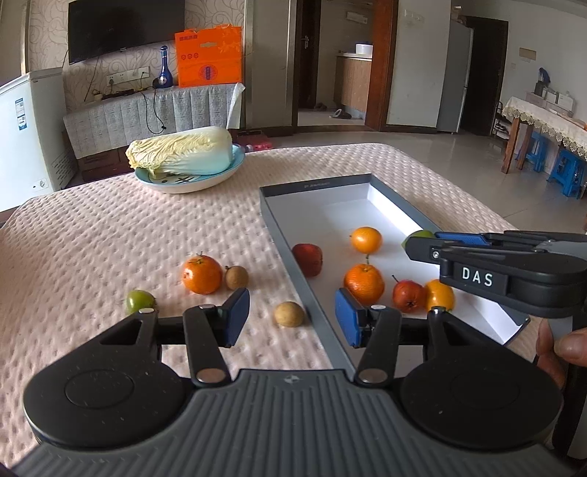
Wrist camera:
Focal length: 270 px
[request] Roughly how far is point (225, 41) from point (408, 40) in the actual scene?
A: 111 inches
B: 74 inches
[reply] B
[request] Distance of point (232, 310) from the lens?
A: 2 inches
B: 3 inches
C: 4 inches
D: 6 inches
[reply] C
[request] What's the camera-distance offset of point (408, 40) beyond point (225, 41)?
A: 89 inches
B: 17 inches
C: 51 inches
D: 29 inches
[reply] D
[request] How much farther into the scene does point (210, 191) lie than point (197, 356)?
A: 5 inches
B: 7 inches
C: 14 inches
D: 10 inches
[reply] C
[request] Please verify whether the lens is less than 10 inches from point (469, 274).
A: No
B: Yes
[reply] B
